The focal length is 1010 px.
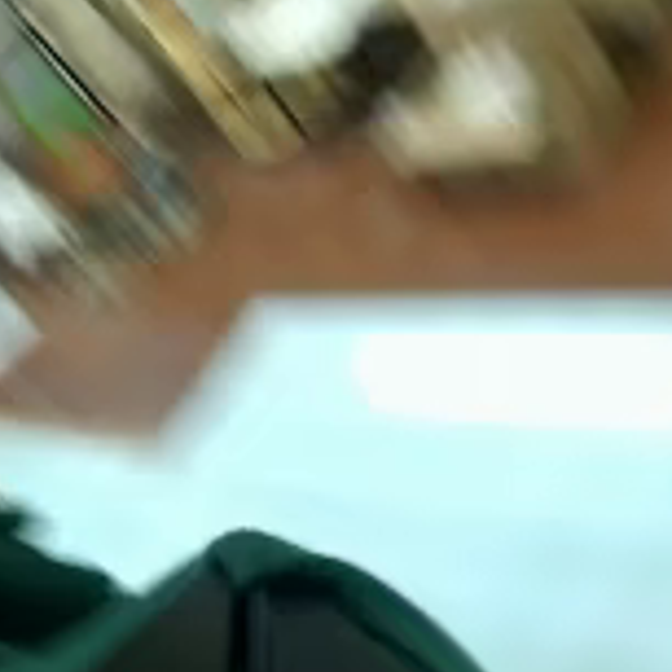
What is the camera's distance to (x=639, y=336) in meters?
0.791

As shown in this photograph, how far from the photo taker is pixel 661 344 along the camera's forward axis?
0.774 metres

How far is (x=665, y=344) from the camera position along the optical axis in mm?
773

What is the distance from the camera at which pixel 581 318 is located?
0.841 metres

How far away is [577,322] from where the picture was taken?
0.839 meters

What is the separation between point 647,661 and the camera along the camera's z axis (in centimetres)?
61.1
